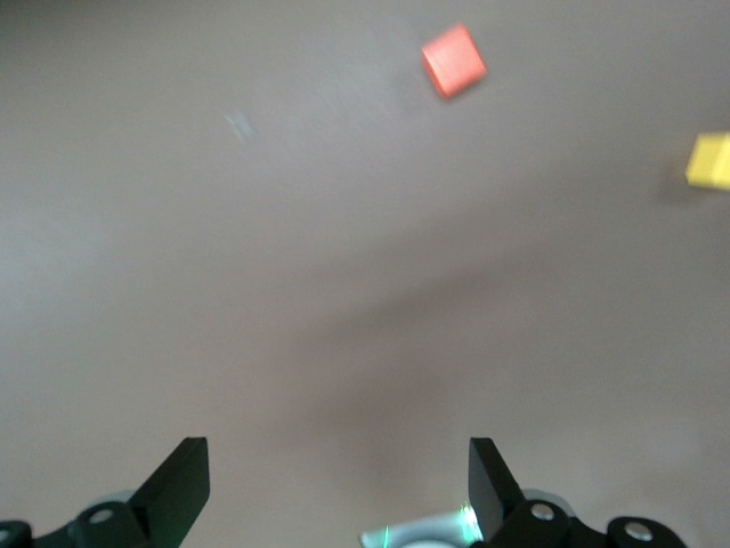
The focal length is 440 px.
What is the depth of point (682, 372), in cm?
59.3
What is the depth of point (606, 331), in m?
0.584
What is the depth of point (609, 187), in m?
0.533
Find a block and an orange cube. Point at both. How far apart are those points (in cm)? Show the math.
Block: pixel (708, 168), depth ≈ 49.3 cm
Orange cube: pixel (454, 65), depth ≈ 46.9 cm
Difference in the image plane ≈ 30.9 cm
Depth difference = 49.3 - 46.9 = 2.4 cm
Straight-line distance = √(difference in the image plane² + depth difference²) = √(30.9² + 2.4²) = 31.0 cm
